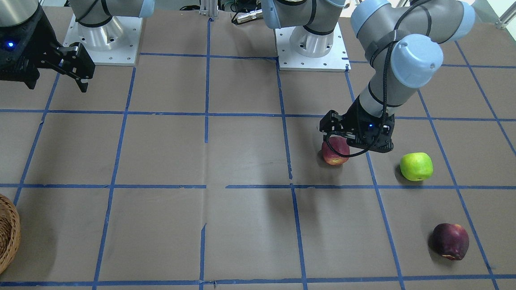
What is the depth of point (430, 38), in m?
0.502
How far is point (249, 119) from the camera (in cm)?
97.5
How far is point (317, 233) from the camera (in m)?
0.801
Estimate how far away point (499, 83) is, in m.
1.090
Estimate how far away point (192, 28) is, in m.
1.156
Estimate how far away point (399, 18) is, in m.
0.547
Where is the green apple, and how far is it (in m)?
(414, 166), 0.840 m
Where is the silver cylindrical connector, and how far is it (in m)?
(251, 15), 1.176 m
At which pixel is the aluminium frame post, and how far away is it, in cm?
(208, 3), 114.9 cm
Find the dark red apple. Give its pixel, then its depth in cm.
(451, 241), 74.6 cm
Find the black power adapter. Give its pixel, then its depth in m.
(246, 2), 2.224 m
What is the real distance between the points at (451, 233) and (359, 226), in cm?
20.6
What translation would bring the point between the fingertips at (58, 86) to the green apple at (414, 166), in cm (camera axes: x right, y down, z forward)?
80.8, 17.0, 27.2
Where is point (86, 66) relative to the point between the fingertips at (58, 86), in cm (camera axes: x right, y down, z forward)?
7.7, -2.1, -5.9
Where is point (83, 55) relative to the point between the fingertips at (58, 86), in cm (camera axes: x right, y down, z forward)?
7.6, -3.8, -6.8
